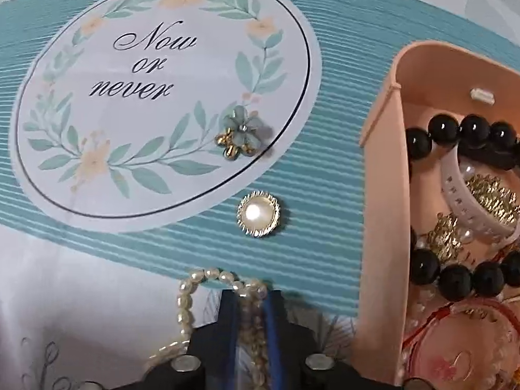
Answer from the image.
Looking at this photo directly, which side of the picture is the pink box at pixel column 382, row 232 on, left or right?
right

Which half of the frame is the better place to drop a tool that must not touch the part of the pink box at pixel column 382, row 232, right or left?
left

